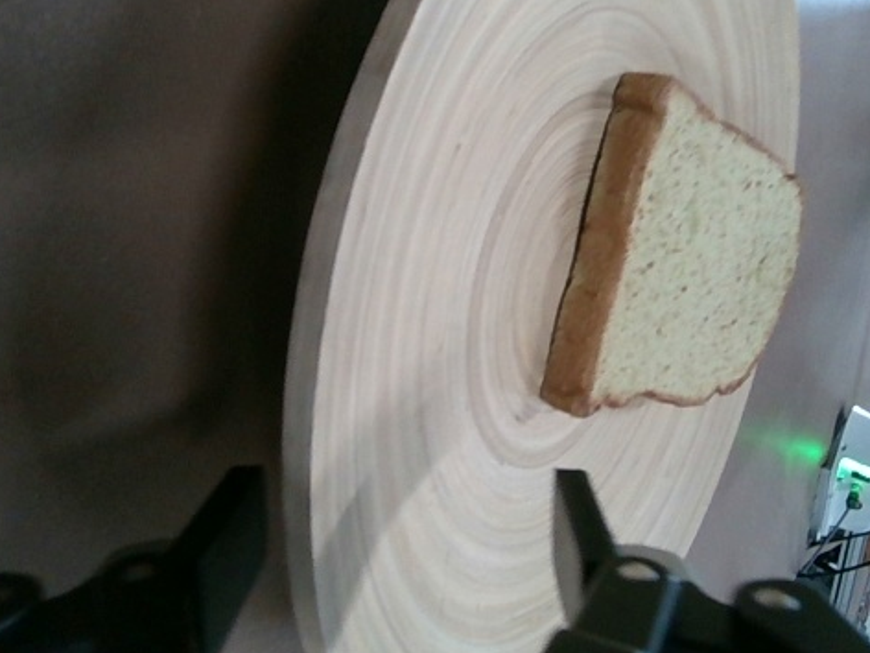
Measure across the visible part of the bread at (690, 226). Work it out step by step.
Actual size ≈ 10.6 cm
Edges: (648, 400), (717, 118)
Size in the image = √((717 − 648)² + (400 − 118)²) = 290 px
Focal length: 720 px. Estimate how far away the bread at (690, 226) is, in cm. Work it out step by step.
Distance = focal length × actual size ÷ size in the image = 720 × 10.6 ÷ 290 = 26.3 cm
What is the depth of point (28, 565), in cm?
12.8
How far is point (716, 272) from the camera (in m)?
0.277
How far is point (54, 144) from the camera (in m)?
0.118
